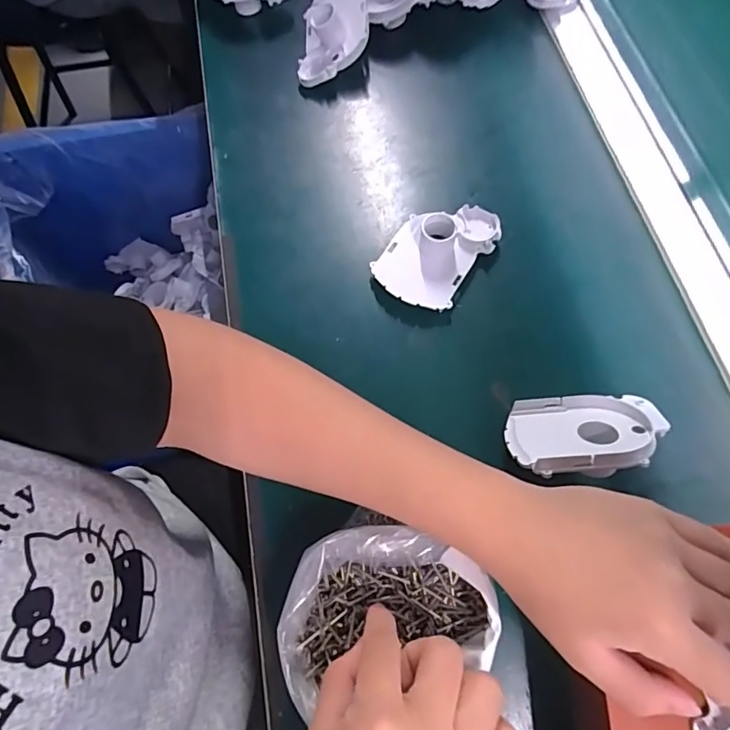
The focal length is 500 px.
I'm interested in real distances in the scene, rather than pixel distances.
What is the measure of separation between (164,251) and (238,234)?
0.48 metres

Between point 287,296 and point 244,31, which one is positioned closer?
point 287,296

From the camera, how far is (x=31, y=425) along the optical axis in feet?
0.71

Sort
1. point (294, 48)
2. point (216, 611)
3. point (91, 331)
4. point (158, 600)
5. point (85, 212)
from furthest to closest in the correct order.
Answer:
1. point (85, 212)
2. point (294, 48)
3. point (216, 611)
4. point (158, 600)
5. point (91, 331)

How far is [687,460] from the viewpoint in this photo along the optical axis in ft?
1.12

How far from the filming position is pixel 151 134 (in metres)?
0.65

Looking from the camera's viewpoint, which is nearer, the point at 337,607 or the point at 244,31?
the point at 337,607

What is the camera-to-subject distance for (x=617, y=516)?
23.1 cm

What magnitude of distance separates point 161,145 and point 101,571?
599 millimetres

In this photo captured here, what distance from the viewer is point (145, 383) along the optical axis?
0.820ft

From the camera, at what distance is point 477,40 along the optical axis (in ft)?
1.56

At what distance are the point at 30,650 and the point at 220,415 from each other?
0.12 metres

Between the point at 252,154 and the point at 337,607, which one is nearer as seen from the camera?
the point at 337,607

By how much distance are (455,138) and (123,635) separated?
43.4 centimetres

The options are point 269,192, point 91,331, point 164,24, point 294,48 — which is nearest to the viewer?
point 91,331

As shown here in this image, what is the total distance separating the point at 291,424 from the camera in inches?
10.19

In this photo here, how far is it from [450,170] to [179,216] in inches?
19.22

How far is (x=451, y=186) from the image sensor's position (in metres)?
0.42

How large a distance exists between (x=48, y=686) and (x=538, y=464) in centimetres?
25.5

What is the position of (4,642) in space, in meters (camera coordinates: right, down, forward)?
(-0.132, 0.102, 0.182)

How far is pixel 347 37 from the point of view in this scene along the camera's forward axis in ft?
1.48

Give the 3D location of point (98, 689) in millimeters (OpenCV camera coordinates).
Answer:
(-111, 135, 207)

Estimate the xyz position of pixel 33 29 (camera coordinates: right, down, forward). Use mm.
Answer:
(-594, -601, 890)
